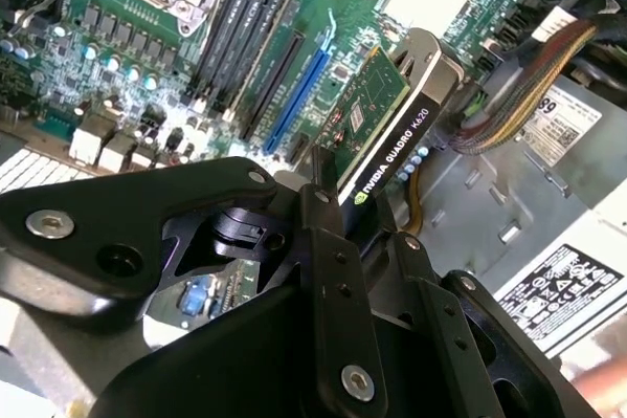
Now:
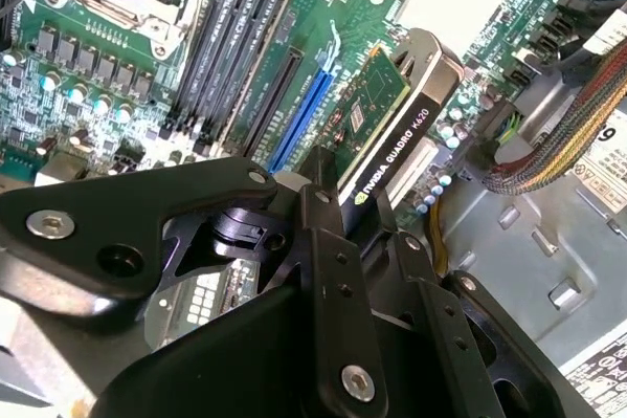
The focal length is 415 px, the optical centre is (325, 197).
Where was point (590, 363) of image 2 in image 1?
[526, 282]
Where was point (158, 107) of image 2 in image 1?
[180, 77]
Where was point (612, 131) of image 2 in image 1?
[554, 105]
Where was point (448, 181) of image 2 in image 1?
[426, 152]
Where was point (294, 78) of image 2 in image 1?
[297, 56]
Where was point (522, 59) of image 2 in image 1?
[488, 47]
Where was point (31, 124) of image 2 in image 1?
[71, 88]
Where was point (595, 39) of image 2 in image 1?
[540, 29]
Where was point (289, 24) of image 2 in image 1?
[294, 10]
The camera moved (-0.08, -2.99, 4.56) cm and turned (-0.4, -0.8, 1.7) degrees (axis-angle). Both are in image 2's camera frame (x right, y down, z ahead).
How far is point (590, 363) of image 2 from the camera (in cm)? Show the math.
In image 1: (526, 282)
Lens distortion: small
Corrected for the turn = (526, 282) rotated by (0.4, 0.8, -1.7) degrees = (535, 273)
Shift in y = 273 - 363 = -90 px
Pixels from centre = 273 - 197 = 76 px
Depth = (focal length × move down - pixels from centre × move ahead) / shift = (415 × (-2.99) - 76 × 4.56) / (-90) = (-1240.85 - 346.56) / (-90) = -1587.41 / (-90) = 17.6 cm
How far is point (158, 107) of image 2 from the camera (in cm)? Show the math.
In image 1: (180, 77)
Lens distortion: small
Corrected for the turn = (180, 77) rotated by (0.4, 0.8, -1.7) degrees = (183, 79)
Shift in y = 79 - 107 = -28 px
Pixels from centre = 79 - 197 = -118 px
Depth = (focal length × move down - pixels from centre × move ahead) / shift = (415 × (-2.99) - (-118) × 4.56) / (-28) = (-1240.85 - (-538.08)) / (-28) = -702.77 / (-28) = 25.1 cm
